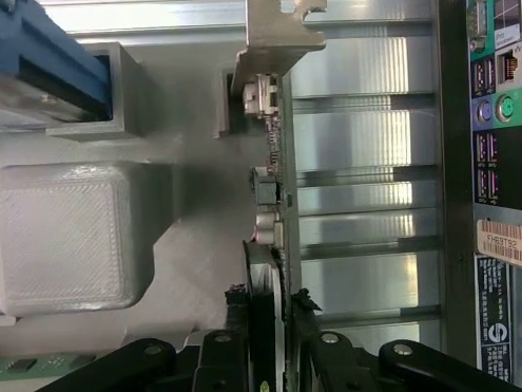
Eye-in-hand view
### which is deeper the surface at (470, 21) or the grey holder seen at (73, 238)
the surface at (470, 21)

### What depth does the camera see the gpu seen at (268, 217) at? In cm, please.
15.4 centimetres

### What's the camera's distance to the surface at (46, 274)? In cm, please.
7.6 centimetres

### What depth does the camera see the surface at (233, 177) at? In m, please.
0.218 metres

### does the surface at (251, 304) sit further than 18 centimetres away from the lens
no

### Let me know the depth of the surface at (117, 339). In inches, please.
8.6 inches

